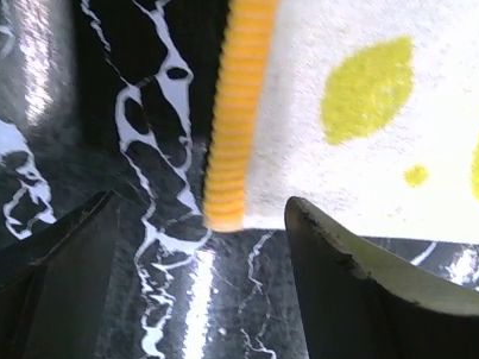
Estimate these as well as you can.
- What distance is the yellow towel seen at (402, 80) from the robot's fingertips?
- 79 millimeters
